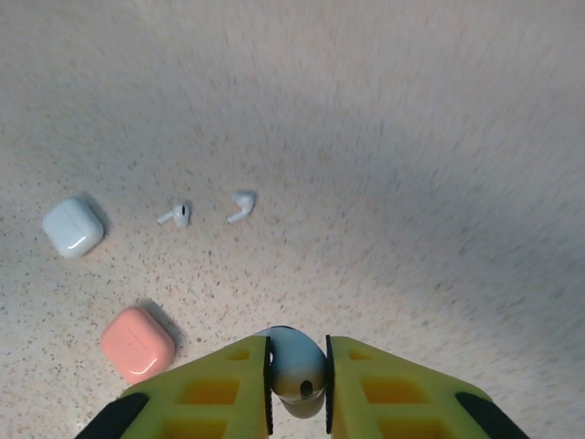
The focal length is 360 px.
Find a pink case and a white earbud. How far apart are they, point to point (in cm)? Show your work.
Pink case: at (139, 347), depth ≈ 27.6 cm
White earbud: at (179, 214), depth ≈ 32.7 cm
Difference in the image plane ≈ 10.6 cm
Depth difference = 32.7 - 27.6 = 5.1 cm
Straight-line distance = √(difference in the image plane² + depth difference²) = √(10.6² + 5.1²) = 11.8 cm
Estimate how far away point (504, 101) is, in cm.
34.3
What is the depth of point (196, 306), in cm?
30.4
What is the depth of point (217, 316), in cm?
29.8
